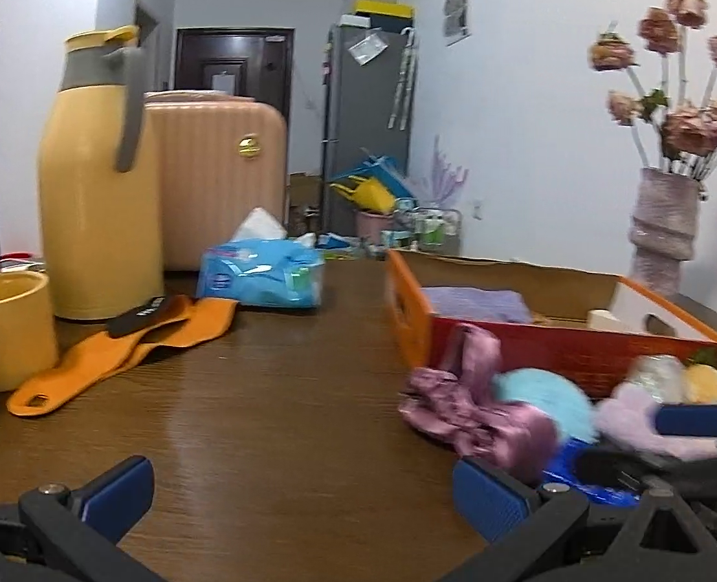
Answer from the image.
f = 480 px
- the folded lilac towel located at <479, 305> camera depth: 50.1 centimetres.
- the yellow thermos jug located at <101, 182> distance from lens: 40.5 centimetres.
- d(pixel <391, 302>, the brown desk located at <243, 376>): 19.7 centimetres.
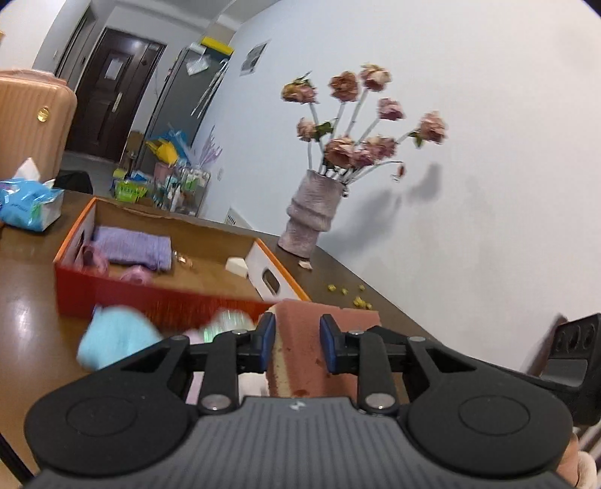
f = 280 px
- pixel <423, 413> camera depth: 5.1 centimetres.
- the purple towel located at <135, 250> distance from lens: 36.5 centimetres.
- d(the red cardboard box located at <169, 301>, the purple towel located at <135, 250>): 15.4 centimetres.
